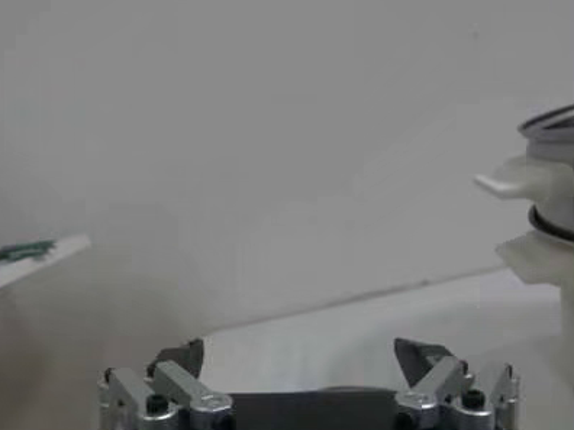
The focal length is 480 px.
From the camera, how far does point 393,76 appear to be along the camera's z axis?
66.3 cm

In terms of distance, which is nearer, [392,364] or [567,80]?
[392,364]

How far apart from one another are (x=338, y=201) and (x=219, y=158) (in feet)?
0.614

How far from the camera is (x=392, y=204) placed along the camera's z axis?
69.8cm

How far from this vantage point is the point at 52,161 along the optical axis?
0.739 m

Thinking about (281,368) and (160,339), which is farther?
(160,339)

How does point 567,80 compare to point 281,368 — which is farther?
point 567,80

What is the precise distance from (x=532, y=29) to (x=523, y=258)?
0.430 metres

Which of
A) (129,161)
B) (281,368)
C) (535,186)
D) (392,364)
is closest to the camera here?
(535,186)

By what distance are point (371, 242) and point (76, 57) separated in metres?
0.517

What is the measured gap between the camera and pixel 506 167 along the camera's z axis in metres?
0.349

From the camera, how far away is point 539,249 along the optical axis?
1.101 ft

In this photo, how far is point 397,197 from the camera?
695 millimetres

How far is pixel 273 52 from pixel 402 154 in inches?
9.06

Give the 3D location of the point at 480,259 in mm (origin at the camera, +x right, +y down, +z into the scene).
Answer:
(283, 66, 700)

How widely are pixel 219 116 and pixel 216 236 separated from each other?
7.11 inches

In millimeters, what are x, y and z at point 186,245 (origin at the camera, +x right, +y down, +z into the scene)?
(-158, 48, 742)

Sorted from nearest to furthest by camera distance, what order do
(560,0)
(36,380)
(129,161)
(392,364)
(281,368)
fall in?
(392,364) → (281,368) → (560,0) → (129,161) → (36,380)

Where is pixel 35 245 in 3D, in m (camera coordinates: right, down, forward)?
(-0.312, 0.038, 0.578)

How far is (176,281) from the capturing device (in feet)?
2.477

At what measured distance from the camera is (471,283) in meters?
0.678

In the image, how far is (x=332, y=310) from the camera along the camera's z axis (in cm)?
70.8

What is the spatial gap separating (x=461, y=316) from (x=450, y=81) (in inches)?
12.34
